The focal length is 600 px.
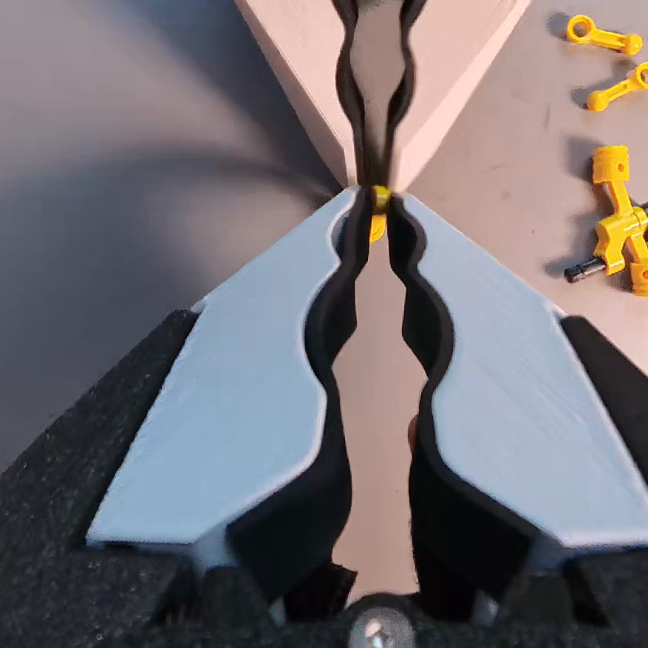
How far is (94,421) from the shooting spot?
83mm

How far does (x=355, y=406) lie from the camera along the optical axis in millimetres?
174

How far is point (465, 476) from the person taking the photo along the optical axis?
0.234ft

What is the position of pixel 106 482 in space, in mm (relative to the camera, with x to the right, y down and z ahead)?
(-25, 18, 75)

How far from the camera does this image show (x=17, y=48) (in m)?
0.16

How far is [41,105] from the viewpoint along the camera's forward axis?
164 millimetres

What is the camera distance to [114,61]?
0.534 ft

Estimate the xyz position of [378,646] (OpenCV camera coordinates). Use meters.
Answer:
(0.005, 0.028, 0.056)

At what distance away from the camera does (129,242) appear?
0.17 m

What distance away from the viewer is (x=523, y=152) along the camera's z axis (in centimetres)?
16.5

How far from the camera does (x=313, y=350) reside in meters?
0.09
